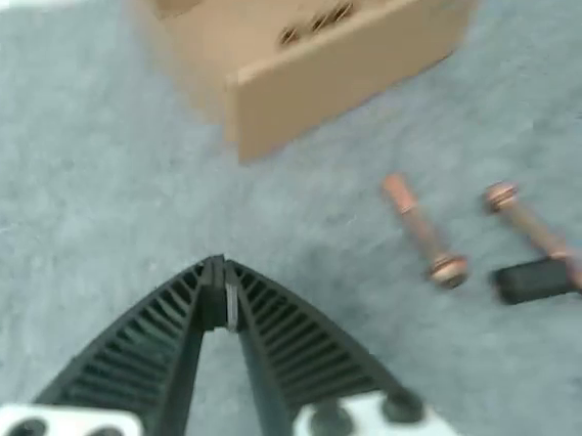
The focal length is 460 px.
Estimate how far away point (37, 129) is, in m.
0.327
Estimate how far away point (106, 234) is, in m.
0.272
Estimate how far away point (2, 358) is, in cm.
23.2
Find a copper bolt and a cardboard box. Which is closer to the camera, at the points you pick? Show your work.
Copper bolt: at (446, 272), depth ≈ 23.1 cm
Cardboard box: at (215, 5), depth ≈ 40.5 cm
Compare the depths: 23.1 < 40.5
Closer to the camera: copper bolt
